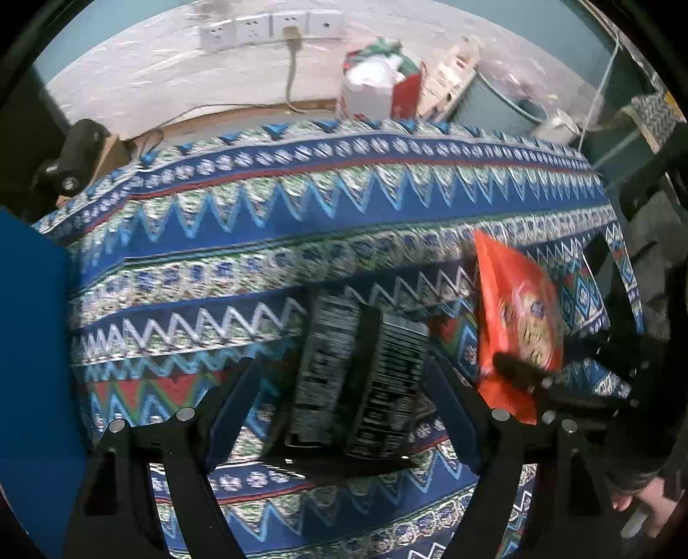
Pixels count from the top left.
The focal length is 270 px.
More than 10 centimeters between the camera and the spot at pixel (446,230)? Yes.
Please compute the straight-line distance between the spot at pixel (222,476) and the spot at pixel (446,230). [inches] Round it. 9 inches.
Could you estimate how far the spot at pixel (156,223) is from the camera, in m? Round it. 0.14 meters.
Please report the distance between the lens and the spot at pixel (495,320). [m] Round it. 0.15 meters.
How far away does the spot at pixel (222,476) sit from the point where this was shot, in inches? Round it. 5 inches.
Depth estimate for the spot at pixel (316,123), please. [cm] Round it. 17 centimeters.
